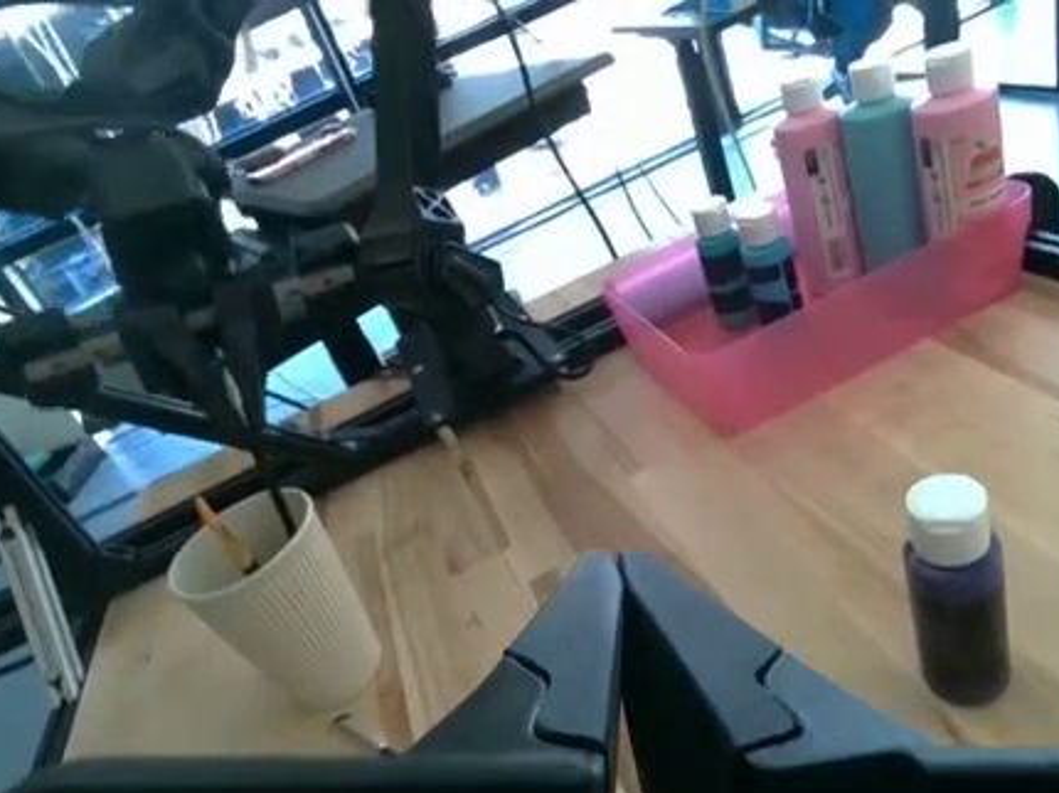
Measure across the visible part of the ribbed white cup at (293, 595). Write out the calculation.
Physical size ≈ 6.9 cm
Opposite edges: (239, 650), (336, 553)
Apparent size = sqrt((336 - 239)^2 + (650 - 553)^2) = 137 px
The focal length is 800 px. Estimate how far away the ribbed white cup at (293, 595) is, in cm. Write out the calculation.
Distance from the camera = focal length * physical size / apparent size = 800 * 6.9 / 137 = 40.3 cm
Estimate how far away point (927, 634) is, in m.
0.311
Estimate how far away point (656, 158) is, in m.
3.585
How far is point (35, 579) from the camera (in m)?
0.572
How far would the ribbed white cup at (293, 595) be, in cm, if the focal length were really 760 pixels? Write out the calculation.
Distance from the camera = focal length * physical size / apparent size = 760 * 6.9 / 137 = 38.3 cm
